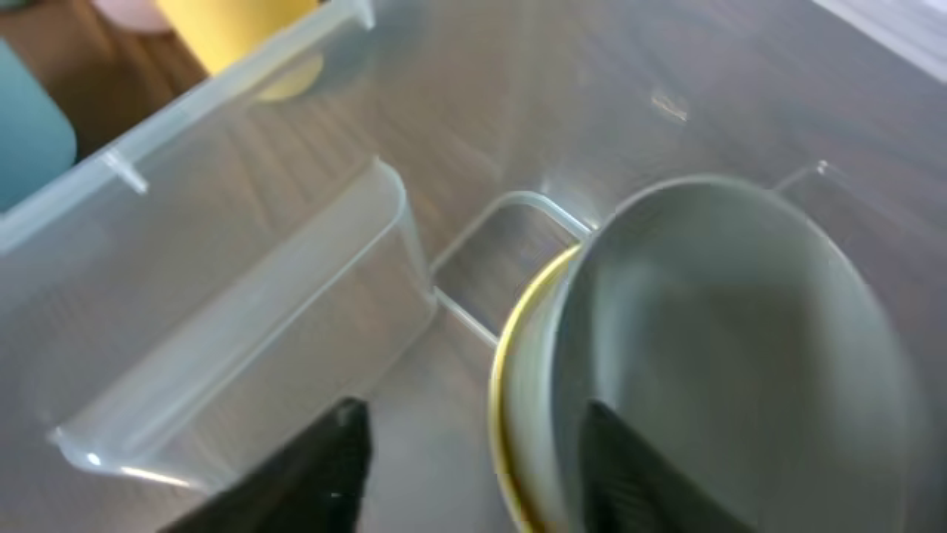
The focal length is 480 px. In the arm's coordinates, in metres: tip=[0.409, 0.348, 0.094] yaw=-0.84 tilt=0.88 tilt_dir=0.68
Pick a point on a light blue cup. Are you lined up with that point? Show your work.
Light blue cup: at (37, 135)
Going straight down, the gripper lands at: (454, 466)
Gap right in the image ≈ -0.169 m
Gap up in the image ≈ 0.118 m
Image right, in the arm's axes = (cos(yaw), sin(yaw)) = (cos(-0.84), sin(-0.84)) = (0.667, -0.745)
Image up, in the arm's axes = (-sin(yaw), cos(yaw)) = (0.745, 0.667)
Move = gap right × image right + gap up × image up = -0.169 × (0.667, -0.745) + 0.118 × (0.745, 0.667) = (-0.025, 0.205) m
Target = tip + move = (0.409, 0.348) + (-0.025, 0.205) = (0.384, 0.553) m
Length of the move = √((-0.025)² + 0.205²) = 0.207 m
Lined up (within 0.02 m)? 0.207 ≥ 0.02, so no
